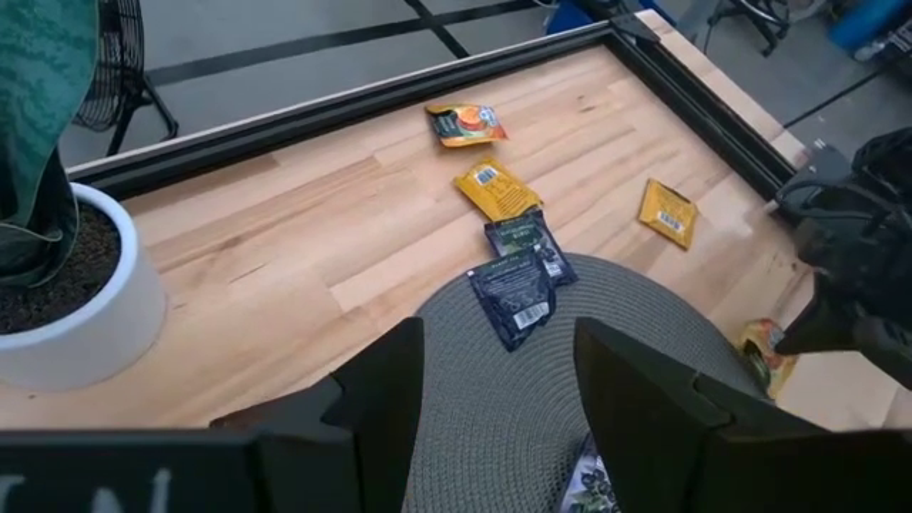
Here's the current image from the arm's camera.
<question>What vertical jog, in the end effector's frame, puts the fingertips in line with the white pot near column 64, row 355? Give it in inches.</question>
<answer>For the arm to point straight at the white pot near column 64, row 355, its up/down shift in the gripper's frame is 2.6 in down.</answer>
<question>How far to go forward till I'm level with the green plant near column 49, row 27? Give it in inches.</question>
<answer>I'd say 3.1 in.</answer>
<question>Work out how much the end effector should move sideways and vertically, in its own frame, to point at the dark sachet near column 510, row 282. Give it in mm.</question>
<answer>The alignment correction needed for the dark sachet near column 510, row 282 in the gripper's own frame is 31 mm to the right and 90 mm down.</answer>
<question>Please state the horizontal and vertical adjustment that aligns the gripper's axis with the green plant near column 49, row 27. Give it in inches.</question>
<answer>Move 6.0 in to the left and 3.0 in up.</answer>
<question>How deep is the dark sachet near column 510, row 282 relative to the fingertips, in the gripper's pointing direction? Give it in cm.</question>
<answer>That'd be 25.1 cm.</answer>
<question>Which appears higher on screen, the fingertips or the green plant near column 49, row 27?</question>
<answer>In the picture, the green plant near column 49, row 27 appears higher than the fingertips.</answer>
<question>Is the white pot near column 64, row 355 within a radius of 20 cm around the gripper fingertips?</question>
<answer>no</answer>
